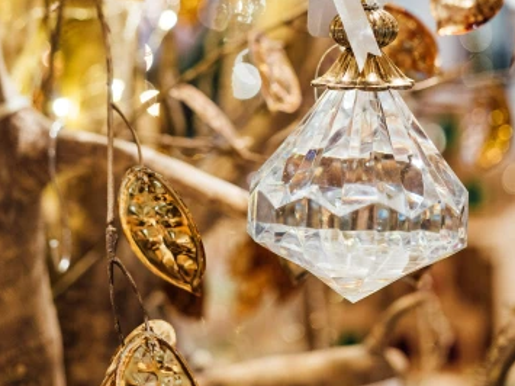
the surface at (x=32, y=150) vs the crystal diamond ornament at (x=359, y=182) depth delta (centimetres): 14.9
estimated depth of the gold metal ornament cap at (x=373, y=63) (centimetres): 58.1
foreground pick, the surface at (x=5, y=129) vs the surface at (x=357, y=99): surface at (x=357, y=99)
